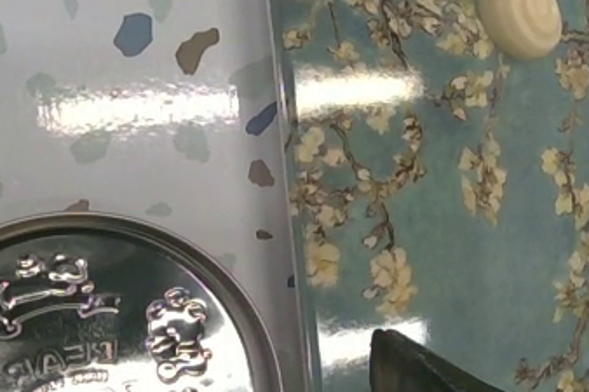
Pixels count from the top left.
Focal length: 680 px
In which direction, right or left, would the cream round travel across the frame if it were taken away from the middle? right
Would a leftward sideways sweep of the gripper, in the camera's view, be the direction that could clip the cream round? no
